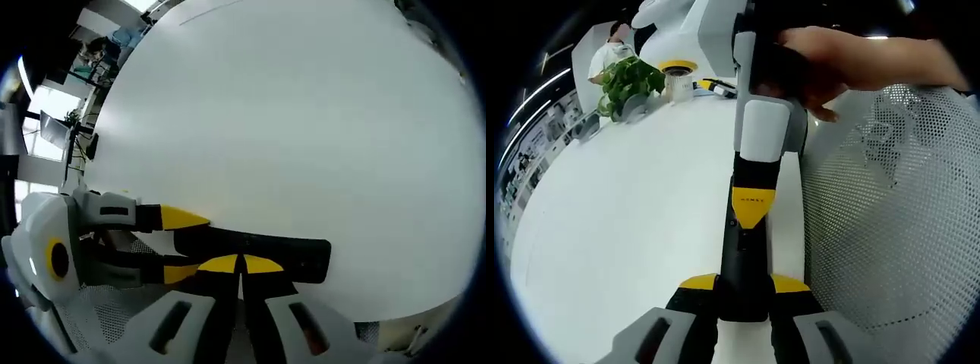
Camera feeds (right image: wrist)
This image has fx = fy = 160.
Please identify which of the white table located at x=623, y=228 and the black remote located at x=744, y=261 is nearest the camera.
the black remote
What's the 3D distance the spot at x=612, y=243 to the spot at x=783, y=236?
192 millimetres
The spot at x=612, y=243 nearer to the lens than the spot at x=709, y=82?
yes
So how far away from us is the spot at x=695, y=216 in this picture?
161 millimetres
Is the spot at x=731, y=226 out past 300 millimetres from the camera?
no
I want to know how far the spot at x=783, y=236 is from the camera.
147 millimetres
From where this photo was taken, how far away is the spot at x=829, y=73?
64 millimetres
